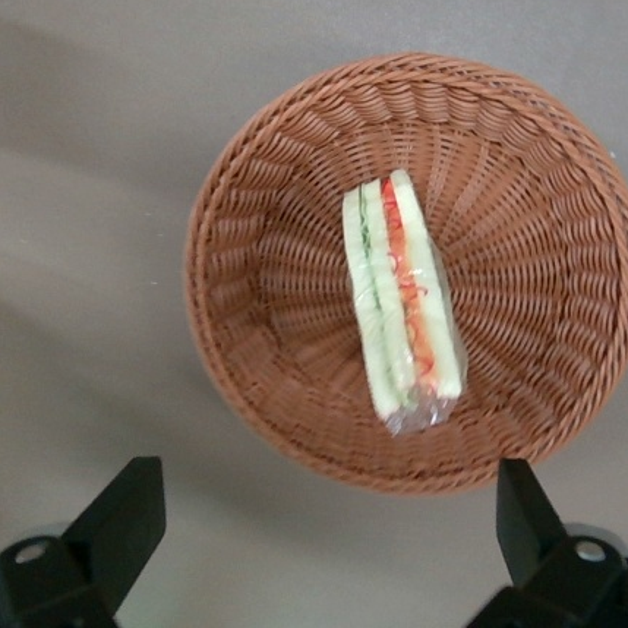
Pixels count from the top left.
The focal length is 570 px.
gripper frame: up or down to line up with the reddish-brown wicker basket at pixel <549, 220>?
up
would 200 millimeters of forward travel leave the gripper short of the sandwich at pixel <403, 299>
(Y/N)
N
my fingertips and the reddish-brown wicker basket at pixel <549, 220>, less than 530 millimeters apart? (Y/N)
Y
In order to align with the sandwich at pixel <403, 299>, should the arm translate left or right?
right
